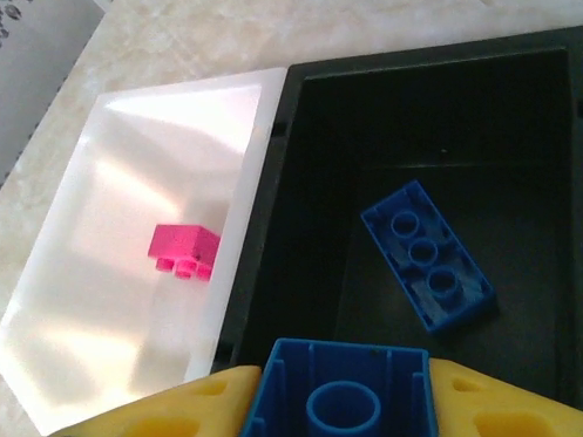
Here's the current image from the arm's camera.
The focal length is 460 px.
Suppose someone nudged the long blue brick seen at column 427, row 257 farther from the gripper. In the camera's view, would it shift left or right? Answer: Right.
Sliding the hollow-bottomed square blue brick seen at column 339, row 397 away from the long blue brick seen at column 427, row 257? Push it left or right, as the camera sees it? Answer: Left.
